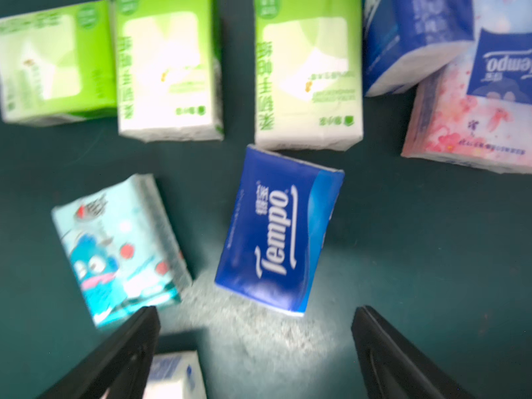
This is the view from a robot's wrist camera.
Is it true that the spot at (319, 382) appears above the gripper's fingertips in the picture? no
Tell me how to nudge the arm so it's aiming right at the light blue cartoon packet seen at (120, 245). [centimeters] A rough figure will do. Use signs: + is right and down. [-7, -1]
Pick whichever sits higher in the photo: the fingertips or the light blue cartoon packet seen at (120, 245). the light blue cartoon packet seen at (120, 245)
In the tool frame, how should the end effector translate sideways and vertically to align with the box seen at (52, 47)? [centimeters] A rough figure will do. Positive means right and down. [-11, -10]
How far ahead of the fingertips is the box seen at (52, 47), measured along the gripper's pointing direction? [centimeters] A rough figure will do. 8
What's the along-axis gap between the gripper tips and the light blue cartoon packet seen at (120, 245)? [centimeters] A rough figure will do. 4
